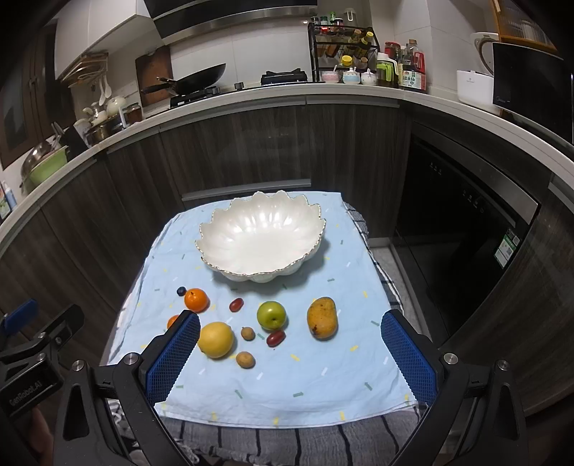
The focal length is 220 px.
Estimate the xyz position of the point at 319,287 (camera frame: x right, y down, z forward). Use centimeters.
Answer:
(5.4, 7.5, 40.5)

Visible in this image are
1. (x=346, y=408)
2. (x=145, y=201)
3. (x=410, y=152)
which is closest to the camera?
(x=346, y=408)

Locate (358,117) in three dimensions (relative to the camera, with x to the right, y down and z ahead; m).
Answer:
(0.248, -0.470, 0.678)

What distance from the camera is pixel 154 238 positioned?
105.9 cm

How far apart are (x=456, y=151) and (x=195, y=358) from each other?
760 mm

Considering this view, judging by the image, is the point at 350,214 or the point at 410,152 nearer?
the point at 350,214

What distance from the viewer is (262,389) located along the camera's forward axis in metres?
0.27

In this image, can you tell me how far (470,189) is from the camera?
412 millimetres

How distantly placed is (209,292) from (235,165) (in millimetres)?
573

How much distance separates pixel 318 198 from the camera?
62.5cm

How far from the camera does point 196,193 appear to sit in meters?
0.89

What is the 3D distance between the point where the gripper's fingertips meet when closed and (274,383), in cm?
22.0

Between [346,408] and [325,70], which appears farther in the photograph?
[325,70]

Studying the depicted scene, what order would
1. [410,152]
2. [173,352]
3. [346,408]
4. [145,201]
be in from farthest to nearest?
[145,201] → [410,152] → [346,408] → [173,352]

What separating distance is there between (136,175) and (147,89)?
40.2 cm

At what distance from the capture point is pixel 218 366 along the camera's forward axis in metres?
0.30

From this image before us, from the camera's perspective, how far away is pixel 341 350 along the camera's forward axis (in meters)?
0.31

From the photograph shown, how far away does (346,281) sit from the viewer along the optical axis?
1.327ft

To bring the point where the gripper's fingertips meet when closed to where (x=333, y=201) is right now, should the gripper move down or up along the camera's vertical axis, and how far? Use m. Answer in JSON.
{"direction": "up", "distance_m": 0.162}

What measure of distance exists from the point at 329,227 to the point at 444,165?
412mm

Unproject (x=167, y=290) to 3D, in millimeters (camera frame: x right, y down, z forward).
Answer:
(-268, 95, 425)

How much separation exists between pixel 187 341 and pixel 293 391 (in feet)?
0.80

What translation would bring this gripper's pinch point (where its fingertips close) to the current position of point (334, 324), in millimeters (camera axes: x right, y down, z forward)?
(65, 80, 186)

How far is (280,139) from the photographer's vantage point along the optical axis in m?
0.75

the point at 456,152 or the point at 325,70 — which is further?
the point at 325,70

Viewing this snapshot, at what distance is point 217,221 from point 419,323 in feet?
2.73

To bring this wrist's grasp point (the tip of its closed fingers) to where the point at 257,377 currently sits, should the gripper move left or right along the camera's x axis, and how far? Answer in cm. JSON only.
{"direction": "left", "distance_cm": 5.0}
